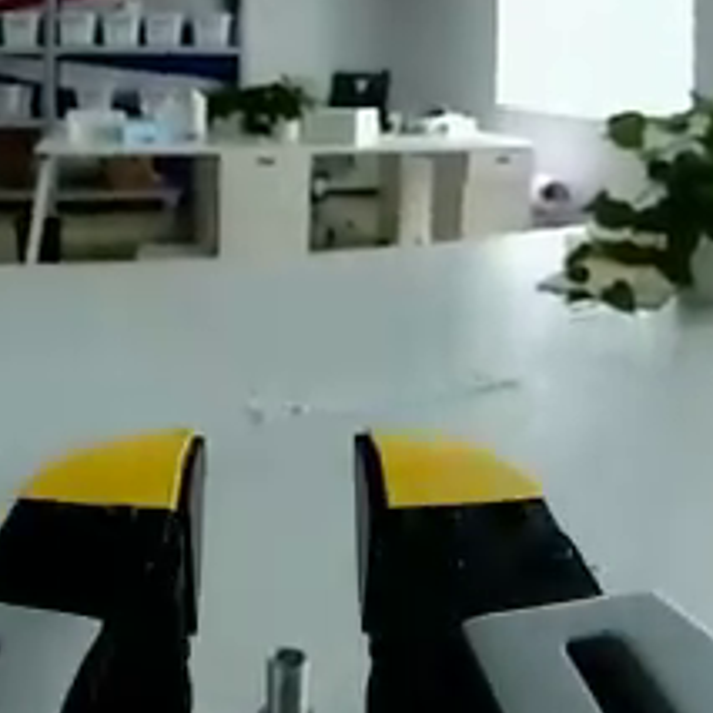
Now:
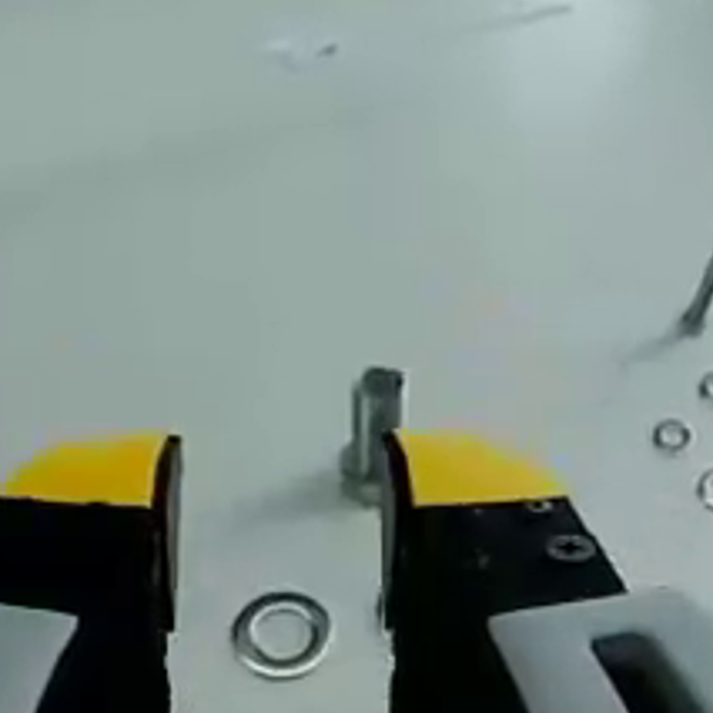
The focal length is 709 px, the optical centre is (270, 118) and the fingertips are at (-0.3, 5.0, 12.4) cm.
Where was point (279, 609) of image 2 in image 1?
out of view
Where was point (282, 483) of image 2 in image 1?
out of view
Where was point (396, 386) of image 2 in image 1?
[300, 661]
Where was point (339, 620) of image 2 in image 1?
out of view
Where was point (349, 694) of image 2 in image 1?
out of view
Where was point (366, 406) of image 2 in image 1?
[277, 675]
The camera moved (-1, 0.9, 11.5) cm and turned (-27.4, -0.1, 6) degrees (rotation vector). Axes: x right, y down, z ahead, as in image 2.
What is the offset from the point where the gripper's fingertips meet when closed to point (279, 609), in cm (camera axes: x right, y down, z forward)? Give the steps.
Same point in image 1: out of view, so can't triangulate
Estimated depth ≈ 22.2 cm
Right of the camera ≈ 0.3 cm
Down from the camera ≈ 18.7 cm
Offset = (right, down, depth) - fingertips = (0.3, 18.7, 22.2) - (-0.3, 5.0, 12.4) = (0.6, 13.7, 9.8) cm
Would the fingertips close on that exact spot? no
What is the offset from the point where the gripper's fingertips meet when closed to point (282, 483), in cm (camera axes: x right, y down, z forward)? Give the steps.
Same point in image 1: out of view, so can't triangulate
Estimated depth ≈ 27.4 cm
Right of the camera ≈ 0.5 cm
Down from the camera ≈ 15.6 cm
Offset = (right, down, depth) - fingertips = (0.5, 15.6, 27.4) - (-0.3, 5.0, 12.4) = (0.8, 10.6, 15.0) cm
Would the fingertips close on that exact spot? no
